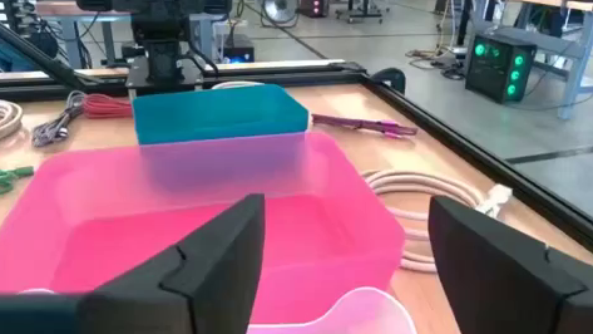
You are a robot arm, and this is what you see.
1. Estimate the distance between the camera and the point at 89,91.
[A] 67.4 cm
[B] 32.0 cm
[A] 67.4 cm
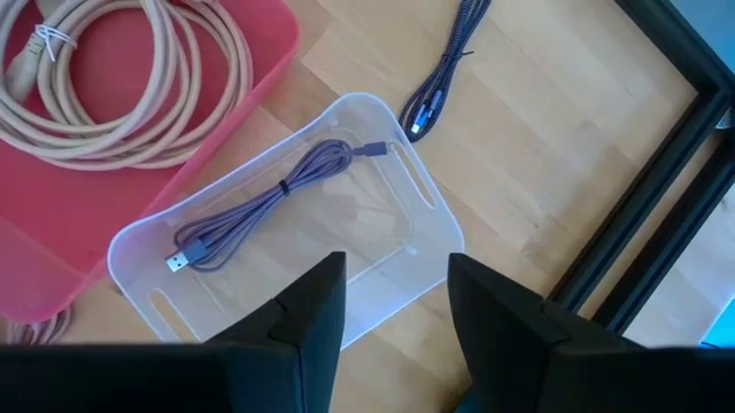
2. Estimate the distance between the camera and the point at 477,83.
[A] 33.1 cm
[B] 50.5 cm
[A] 33.1 cm
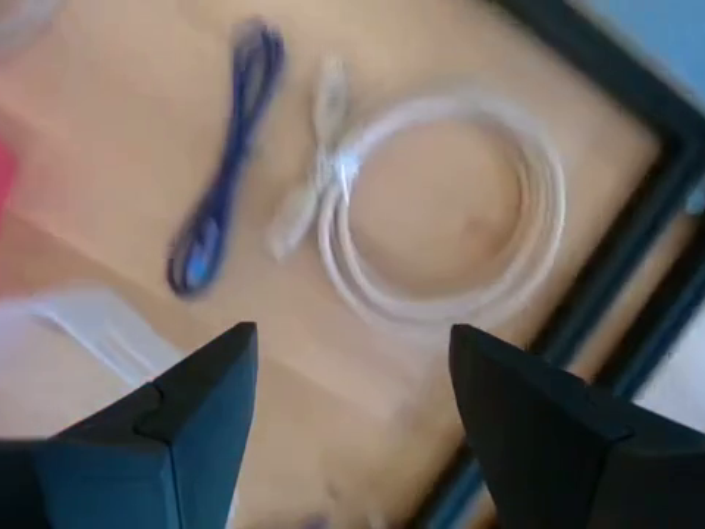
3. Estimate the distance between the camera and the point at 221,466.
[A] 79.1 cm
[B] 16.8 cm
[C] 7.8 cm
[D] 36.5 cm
[C] 7.8 cm
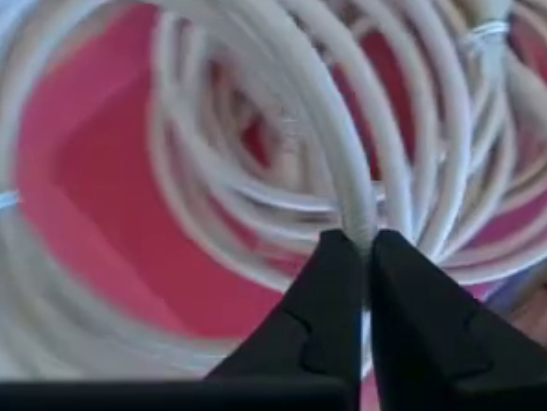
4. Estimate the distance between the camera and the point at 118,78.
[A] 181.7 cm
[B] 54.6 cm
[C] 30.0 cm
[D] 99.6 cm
[C] 30.0 cm
